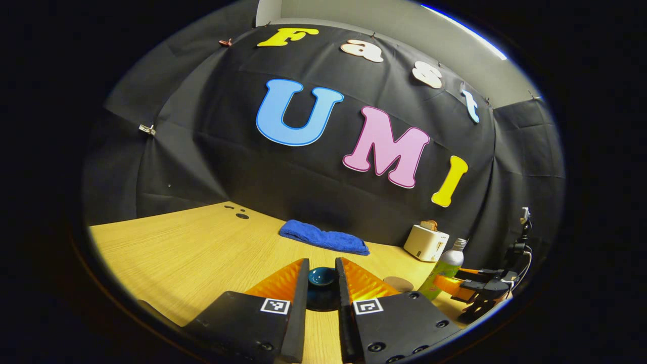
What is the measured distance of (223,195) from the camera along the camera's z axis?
2.124ft

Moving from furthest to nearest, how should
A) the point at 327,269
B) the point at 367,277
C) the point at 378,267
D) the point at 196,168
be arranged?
the point at 196,168 → the point at 378,267 → the point at 327,269 → the point at 367,277

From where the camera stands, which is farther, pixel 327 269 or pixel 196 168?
pixel 196 168

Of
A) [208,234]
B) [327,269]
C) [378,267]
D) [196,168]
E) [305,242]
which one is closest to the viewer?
[327,269]

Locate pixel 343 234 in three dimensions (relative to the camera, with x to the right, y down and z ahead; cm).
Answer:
(8.8, 22.7, 65.4)

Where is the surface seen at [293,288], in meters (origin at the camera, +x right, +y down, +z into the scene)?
(-0.018, 0.070, 0.080)

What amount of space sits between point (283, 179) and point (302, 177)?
0.247 feet

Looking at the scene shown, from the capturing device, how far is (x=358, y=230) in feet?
2.217

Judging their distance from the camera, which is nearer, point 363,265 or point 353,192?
point 363,265

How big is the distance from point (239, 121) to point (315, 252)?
25.42 inches

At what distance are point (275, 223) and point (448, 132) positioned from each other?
0.981 metres

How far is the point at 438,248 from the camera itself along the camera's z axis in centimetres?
49.8

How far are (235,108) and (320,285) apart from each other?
0.762 m

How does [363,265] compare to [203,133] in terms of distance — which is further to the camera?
[203,133]

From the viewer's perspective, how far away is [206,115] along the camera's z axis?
531 millimetres

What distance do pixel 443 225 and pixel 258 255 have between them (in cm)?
83.1

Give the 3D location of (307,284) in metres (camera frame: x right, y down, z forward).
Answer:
(-0.010, 0.074, 0.090)

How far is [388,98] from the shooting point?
23.92 inches

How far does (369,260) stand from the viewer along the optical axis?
1.571 ft

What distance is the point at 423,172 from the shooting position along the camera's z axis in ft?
2.059

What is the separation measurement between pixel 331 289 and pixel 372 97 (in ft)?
2.563

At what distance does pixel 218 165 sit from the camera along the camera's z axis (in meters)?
0.603

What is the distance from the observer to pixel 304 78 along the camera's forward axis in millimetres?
586
